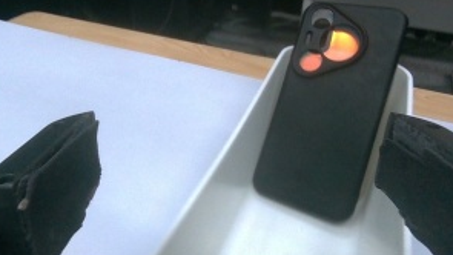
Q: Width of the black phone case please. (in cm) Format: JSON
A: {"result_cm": 7.3}
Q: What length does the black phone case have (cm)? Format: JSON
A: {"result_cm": 16.2}
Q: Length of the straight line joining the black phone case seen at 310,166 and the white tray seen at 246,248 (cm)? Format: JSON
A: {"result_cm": 7.7}
